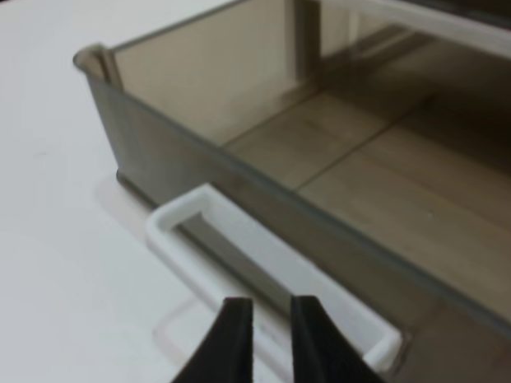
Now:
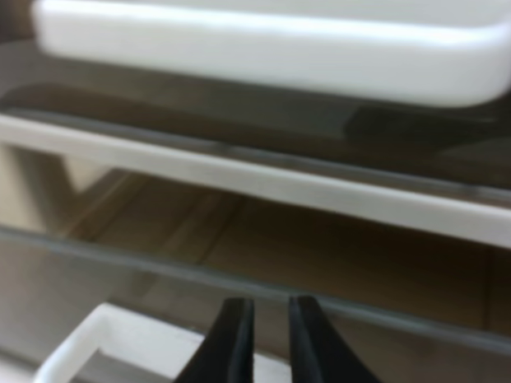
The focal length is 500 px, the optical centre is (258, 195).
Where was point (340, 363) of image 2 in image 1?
on the gripper
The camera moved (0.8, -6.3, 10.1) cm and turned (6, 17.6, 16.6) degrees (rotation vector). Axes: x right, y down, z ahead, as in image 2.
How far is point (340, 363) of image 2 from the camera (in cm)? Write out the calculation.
Same point in image 1: it moves with the camera, so can't triangulate
Estimated depth ≈ 8.6 cm
